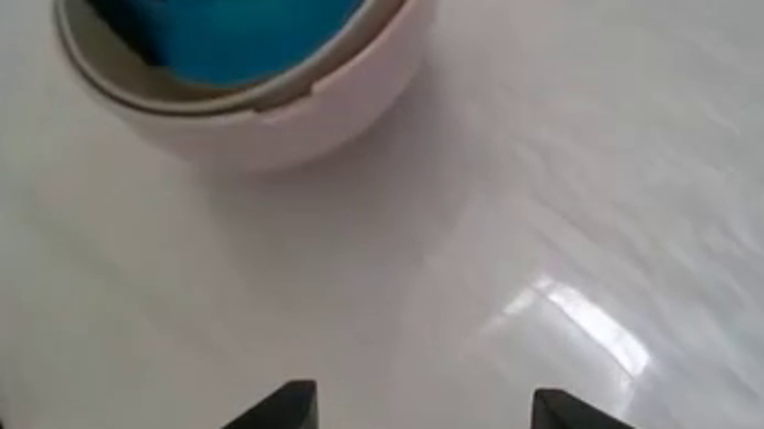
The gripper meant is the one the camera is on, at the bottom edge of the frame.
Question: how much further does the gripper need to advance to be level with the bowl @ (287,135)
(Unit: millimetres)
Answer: 198

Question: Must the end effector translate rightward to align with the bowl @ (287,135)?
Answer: No.

